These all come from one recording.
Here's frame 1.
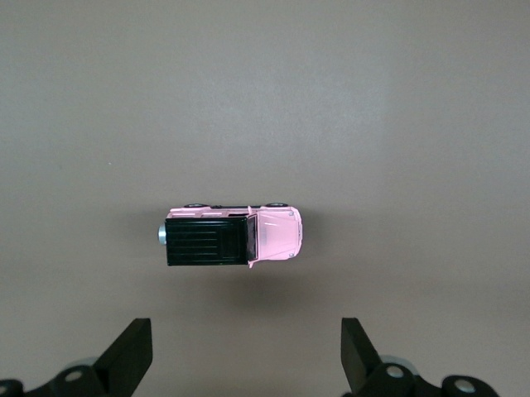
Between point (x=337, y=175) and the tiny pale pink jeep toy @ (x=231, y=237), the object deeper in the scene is point (x=337, y=175).
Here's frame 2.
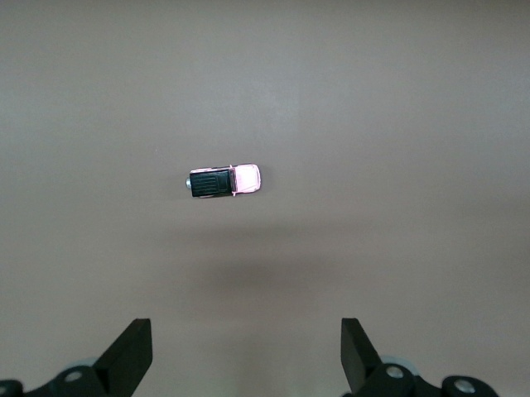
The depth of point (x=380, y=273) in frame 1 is 32.9 cm.
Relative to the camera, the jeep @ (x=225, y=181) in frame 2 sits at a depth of 56.7 cm.
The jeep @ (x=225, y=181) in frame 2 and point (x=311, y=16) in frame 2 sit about 33.0 cm from each other.
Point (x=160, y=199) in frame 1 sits 31.9 cm from the camera.
